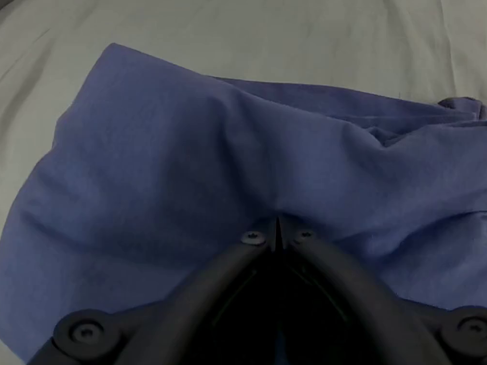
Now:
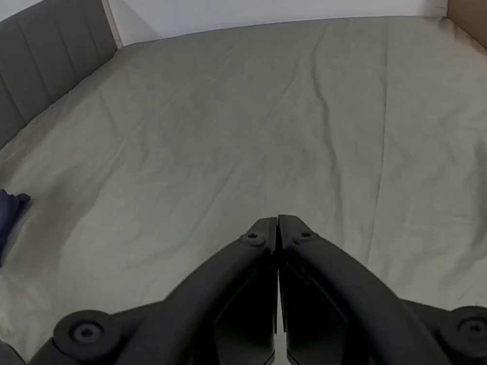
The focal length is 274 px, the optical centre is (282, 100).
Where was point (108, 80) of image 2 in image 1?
out of view
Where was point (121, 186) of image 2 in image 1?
[77, 24]
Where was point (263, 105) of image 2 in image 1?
out of view
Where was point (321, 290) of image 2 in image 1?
on the gripper
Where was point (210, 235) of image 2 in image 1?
[189, 50]
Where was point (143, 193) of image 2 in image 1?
[103, 23]
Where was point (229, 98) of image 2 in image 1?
out of view
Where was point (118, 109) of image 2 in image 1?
out of view
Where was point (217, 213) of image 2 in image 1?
[204, 25]
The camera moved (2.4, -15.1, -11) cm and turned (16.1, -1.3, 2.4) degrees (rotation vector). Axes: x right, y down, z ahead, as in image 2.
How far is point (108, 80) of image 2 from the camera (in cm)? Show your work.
In image 1: out of view, so can't triangulate
Depth ≈ 81.8 cm
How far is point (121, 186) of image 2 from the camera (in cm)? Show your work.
In image 1: (77, 24)
Lens distortion: too large to triangulate
Depth ≈ 40.1 cm
